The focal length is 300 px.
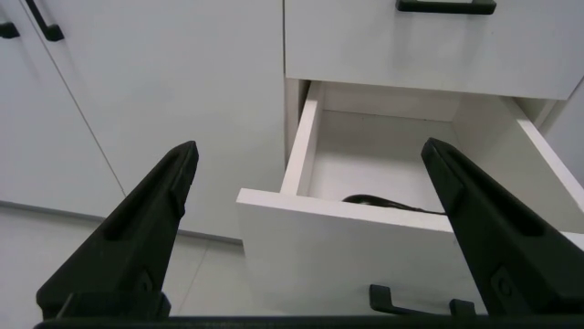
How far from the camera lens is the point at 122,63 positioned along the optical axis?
457 mm

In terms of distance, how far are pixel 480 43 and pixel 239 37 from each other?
1.003 ft

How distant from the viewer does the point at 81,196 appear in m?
0.692

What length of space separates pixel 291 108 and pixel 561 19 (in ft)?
1.108

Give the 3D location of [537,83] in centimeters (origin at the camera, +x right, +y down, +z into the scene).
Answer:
(31.7, -11.0, 38.3)

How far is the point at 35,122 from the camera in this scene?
1.863 ft

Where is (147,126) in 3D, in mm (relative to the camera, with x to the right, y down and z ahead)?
(-256, -74, 526)

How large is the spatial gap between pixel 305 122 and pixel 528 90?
0.976ft

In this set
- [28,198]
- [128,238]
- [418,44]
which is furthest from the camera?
[28,198]

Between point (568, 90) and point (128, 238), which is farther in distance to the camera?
point (568, 90)

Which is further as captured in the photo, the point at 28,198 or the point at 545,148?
the point at 28,198

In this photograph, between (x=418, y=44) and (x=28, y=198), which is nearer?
(x=418, y=44)

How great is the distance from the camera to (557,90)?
15.13 inches

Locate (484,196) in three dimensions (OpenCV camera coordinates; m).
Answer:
(0.061, 0.009, 0.093)

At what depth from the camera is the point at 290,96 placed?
44.6cm

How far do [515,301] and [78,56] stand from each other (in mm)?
589

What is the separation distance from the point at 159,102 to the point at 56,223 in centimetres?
62.2

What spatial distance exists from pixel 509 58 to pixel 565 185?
0.164 meters

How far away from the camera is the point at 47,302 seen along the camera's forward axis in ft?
0.207

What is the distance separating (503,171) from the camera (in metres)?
0.448

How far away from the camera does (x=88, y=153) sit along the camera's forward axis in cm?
59.5

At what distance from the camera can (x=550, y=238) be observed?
7.6 cm

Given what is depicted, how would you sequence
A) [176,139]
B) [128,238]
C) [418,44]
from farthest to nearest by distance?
[176,139]
[418,44]
[128,238]
